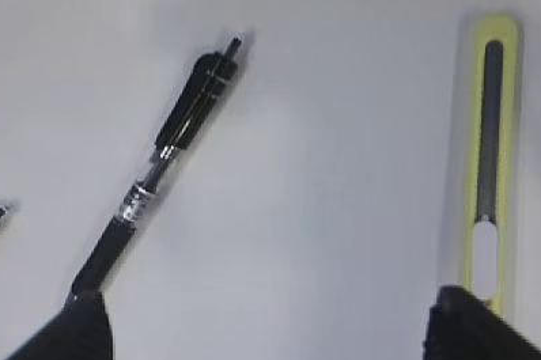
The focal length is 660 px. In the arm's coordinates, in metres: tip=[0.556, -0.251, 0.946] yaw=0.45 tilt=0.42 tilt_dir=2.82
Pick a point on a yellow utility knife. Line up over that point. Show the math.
Yellow utility knife: at (495, 31)
Going straight down, the gripper lands at: (371, 180)
Gap right in the image ≈ 0.044 m
Gap up in the image ≈ 0.057 m
Image right, in the arm's axes = (cos(yaw), sin(yaw)) = (cos(0.45), sin(0.45)) = (0.900, 0.435)
Image up, in the arm's axes = (-sin(yaw), cos(yaw)) = (-0.435, 0.900)
Move = gap right × image right + gap up × image up = 0.044 × (0.900, 0.435) + 0.057 × (-0.435, 0.900) = (0.015, 0.070) m
New position = tip + move = (0.556, -0.251) + (0.015, 0.070) = (0.571, -0.181) m
Length of the move = √(0.015² + 0.070²) = 0.072 m
Lined up before moving (within 0.02 m)? 0.072 ≥ 0.02, so no
